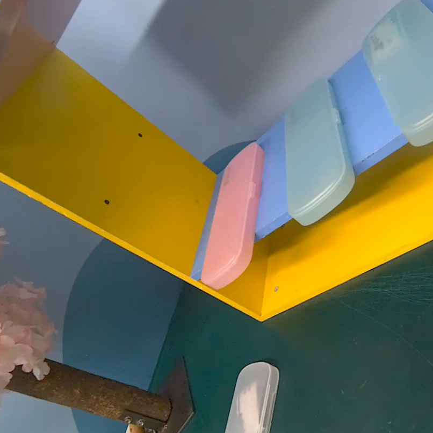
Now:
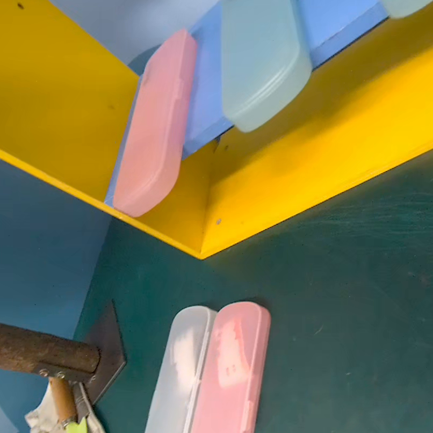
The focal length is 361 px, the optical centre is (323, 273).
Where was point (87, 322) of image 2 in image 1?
[160, 376]
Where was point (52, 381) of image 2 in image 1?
[132, 428]
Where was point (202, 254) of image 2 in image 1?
[262, 316]
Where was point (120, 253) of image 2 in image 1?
[189, 316]
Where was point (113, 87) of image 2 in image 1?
[198, 186]
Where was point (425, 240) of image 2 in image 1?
out of view
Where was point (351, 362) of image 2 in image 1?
[391, 412]
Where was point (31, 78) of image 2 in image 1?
[145, 187]
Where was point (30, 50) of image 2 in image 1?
[146, 167]
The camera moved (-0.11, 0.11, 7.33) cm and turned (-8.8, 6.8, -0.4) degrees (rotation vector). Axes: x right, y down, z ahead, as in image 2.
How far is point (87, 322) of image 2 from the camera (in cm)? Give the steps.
In image 1: (160, 376)
Lens distortion: small, but non-square pixels can throw off triangulation
Depth ~ 65.4 cm
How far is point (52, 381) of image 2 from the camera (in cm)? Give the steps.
In image 1: (132, 428)
Lens distortion: small, but non-square pixels can throw off triangulation
Depth ~ 54.7 cm
